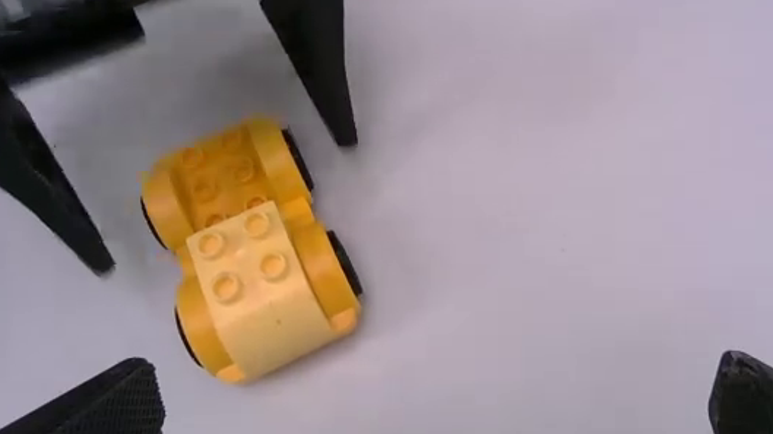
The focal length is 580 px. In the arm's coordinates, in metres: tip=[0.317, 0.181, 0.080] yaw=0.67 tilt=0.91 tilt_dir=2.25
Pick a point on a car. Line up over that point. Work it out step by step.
Car: pixel (275, 325)
Where the gripper would land: (440, 426)
Error right in the image: about -0.053 m
Error up in the image: about 0.029 m
Image right, in the arm's axes = (cos(yaw), sin(yaw)) = (cos(0.67), sin(0.67)) = (0.784, 0.621)
Image up, in the arm's axes = (-sin(yaw), cos(yaw)) = (-0.621, 0.784)
Move = error right * image right + error up * image up = -0.053 * (0.784, 0.621) + 0.029 * (-0.621, 0.784) = (-0.060, -0.010) m
Target = tip + move = (0.317, 0.181) + (-0.060, -0.010) = (0.257, 0.171) m
Distance to move = sqrt((-0.060)^2 + (-0.010)^2) = 0.061 m
Lined up to begin with (within 0.02 m)? 0.061 >= 0.02, so no
